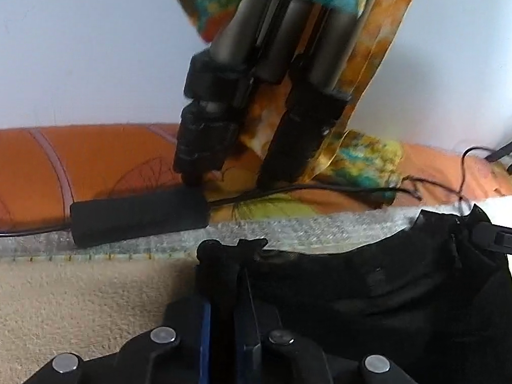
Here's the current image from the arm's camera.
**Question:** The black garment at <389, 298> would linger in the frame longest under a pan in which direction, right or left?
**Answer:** right

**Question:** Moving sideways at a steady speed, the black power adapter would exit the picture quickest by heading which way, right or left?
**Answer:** left

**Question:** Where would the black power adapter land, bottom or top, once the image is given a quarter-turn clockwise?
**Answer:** top

